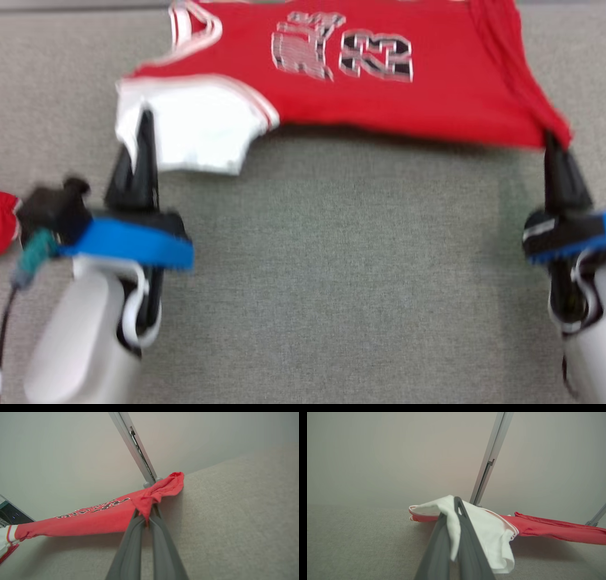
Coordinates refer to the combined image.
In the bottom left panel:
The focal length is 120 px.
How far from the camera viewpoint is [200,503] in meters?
0.193

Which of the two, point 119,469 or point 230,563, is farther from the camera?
point 119,469

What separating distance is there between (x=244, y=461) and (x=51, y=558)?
1.545 feet

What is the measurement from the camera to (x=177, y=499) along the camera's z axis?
225mm

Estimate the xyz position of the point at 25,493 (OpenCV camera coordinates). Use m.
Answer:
(-0.787, -0.012, 0.697)

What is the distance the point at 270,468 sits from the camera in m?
0.189

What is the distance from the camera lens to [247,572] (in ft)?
0.334

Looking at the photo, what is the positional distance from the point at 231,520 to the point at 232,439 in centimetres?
46.2

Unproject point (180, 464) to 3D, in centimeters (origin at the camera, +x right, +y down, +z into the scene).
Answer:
(15.0, -14.2, 53.1)

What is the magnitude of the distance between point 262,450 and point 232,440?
262 mm

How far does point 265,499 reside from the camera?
0.492ft

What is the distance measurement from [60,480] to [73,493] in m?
0.095

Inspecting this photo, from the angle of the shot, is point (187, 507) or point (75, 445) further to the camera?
point (75, 445)

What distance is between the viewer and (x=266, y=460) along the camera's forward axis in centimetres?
21.0

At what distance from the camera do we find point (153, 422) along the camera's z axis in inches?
17.15

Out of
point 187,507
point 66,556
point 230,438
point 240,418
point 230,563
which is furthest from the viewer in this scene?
point 230,438

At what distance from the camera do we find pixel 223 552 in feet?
0.405
